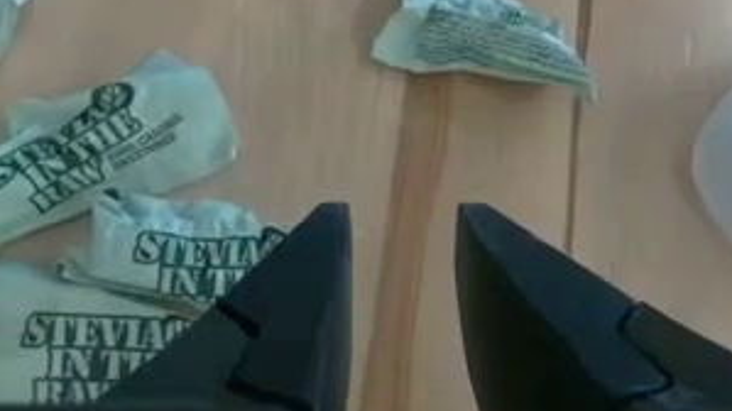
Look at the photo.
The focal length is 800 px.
<question>What is the distance between the camera and point [436, 162] (centimetres)?</question>
<answer>18</answer>
<question>Who is nearer to the camera, point [167, 18] or point [662, 101]?</question>
<answer>point [167, 18]</answer>
<question>Who's closer to the camera, point [689, 150] or point [47, 309]?</question>
<answer>point [47, 309]</answer>
<question>Compute the depth of point [672, 50] in camera coordinates. Answer in centimetres.</question>
<answer>21</answer>
<question>Is distance camera to point [297, 194] smaller than 11 cm? True or false?</question>
<answer>False.</answer>
